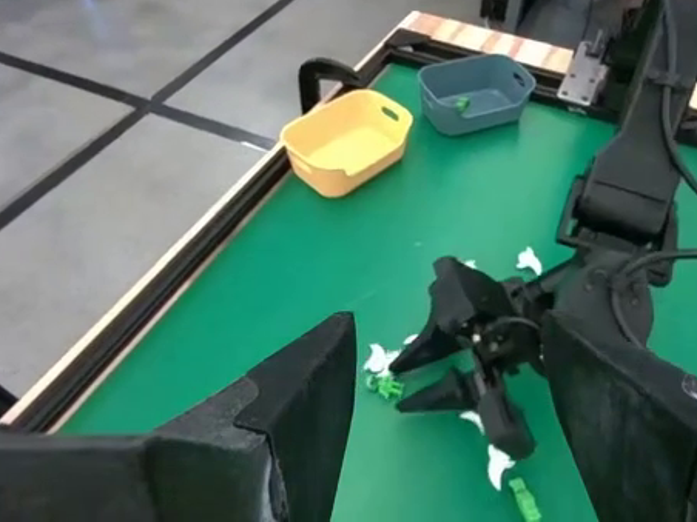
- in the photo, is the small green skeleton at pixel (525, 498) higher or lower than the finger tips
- Lower
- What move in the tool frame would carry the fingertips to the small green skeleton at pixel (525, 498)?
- 0.088 metres right, 0.276 metres down and 0.219 metres forward
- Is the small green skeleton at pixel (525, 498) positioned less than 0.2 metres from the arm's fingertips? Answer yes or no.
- No
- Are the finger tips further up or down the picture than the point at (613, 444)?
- Up
